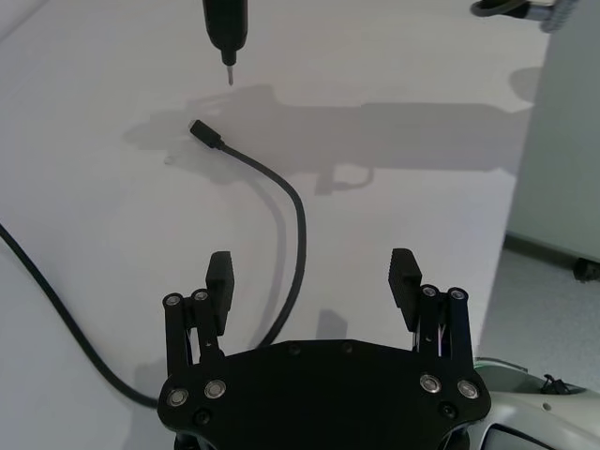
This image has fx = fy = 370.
60 cm — is the spot at (434, 98) closer than that to the camera?
Answer: yes
Where along the depth axis is the spot at (373, 137), counting from the camera? A rough figure will do.
Answer: Estimated at 33 cm.
The spot at (167, 219) or the spot at (350, 323), which one's closer?
Answer: The spot at (350, 323) sits closer.
